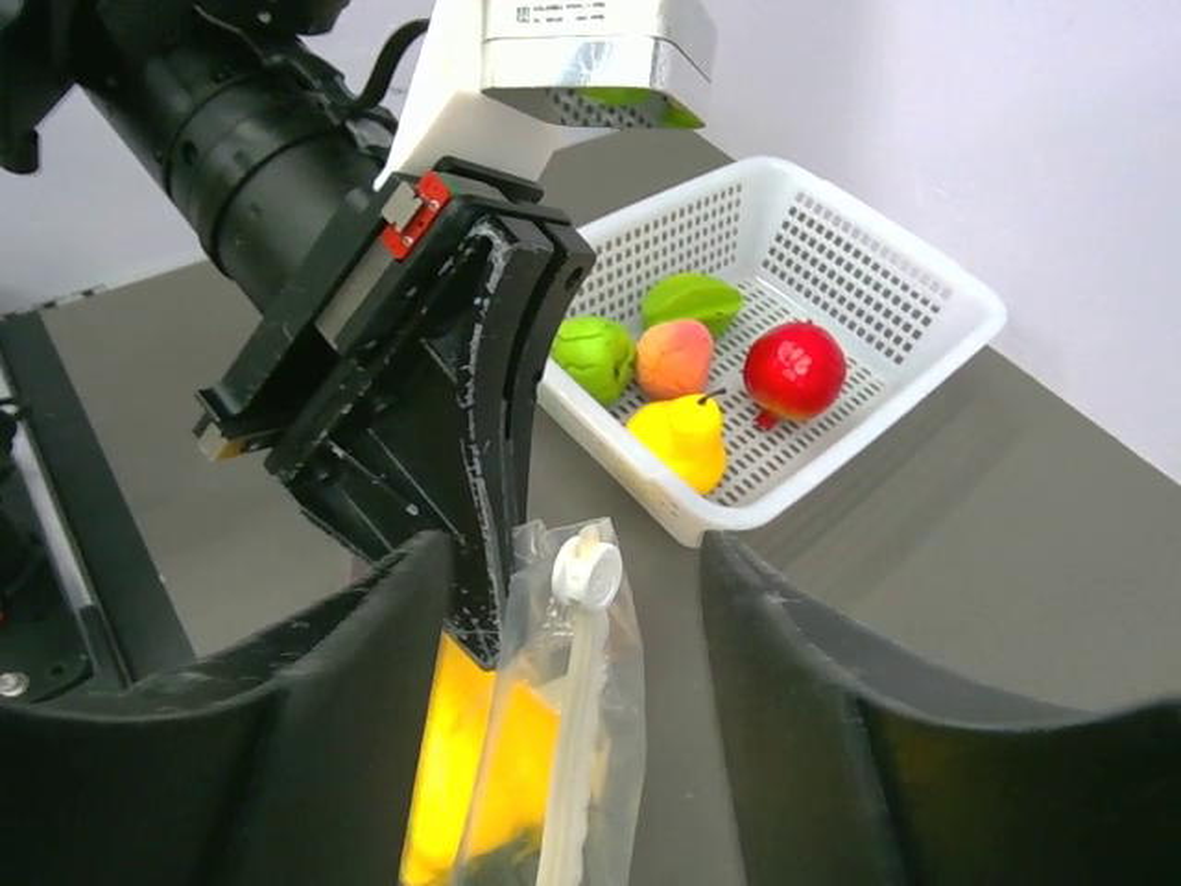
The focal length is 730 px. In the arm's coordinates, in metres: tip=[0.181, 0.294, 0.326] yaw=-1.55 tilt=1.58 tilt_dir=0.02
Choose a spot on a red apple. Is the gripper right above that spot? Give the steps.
Red apple: pixel (794, 373)
Going straight down, the gripper lands at: (566, 576)
Gap right in the picture ≈ 0.188 m
Gap up in the picture ≈ 0.312 m
Picture right, in the arm's axes = (cos(yaw), sin(yaw)) = (cos(-1.55), sin(-1.55)) = (0.021, -1.000)
Picture up, in the arm's axes = (-sin(yaw), cos(yaw)) = (1.000, 0.021)
Move = gap right × picture right + gap up × picture up = 0.188 × (0.021, -1.000) + 0.312 × (1.000, 0.021) = (0.316, -0.181) m
New position = tip + move = (0.181, 0.294) + (0.316, -0.181) = (0.497, 0.113) m
Distance to move = √(0.316² + (-0.181)²) = 0.364 m
Lined up (within 0.02 m)? 0.364 ≥ 0.02, so no
